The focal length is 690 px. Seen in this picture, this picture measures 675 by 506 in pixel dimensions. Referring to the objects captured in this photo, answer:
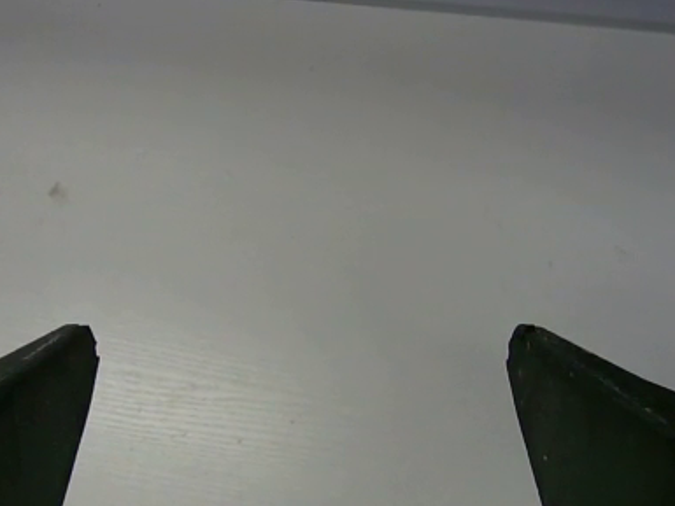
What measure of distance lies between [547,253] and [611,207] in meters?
0.07

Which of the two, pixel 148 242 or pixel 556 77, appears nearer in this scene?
pixel 148 242

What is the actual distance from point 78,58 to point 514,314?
1.469 ft

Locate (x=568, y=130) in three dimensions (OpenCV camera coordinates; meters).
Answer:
(0.187, -0.100, 0.569)

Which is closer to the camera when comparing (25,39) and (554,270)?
(554,270)

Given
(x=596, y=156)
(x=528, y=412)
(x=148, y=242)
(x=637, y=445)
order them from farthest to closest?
(x=596, y=156)
(x=148, y=242)
(x=528, y=412)
(x=637, y=445)

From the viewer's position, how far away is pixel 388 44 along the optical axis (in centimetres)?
62.6

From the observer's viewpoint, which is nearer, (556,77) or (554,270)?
(554,270)

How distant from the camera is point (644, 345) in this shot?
470 millimetres

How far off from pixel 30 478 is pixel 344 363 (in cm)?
35.7

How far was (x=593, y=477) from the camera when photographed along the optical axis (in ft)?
0.35

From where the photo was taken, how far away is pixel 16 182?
0.55 meters

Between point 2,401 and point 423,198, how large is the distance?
1.484 ft

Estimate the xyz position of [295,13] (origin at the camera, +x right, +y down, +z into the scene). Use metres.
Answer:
(-0.040, -0.228, 0.652)

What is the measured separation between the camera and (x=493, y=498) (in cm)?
42.0

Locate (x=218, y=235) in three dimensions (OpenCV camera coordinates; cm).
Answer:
(-9.1, -1.3, 52.1)

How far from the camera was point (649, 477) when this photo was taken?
0.297 ft

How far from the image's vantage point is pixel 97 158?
561mm

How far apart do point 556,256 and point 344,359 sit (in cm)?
17.3

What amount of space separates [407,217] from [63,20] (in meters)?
0.40

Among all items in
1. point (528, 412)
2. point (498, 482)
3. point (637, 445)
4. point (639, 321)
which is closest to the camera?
point (637, 445)

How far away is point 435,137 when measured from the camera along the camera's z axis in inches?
22.37

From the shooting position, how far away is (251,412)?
0.45 metres
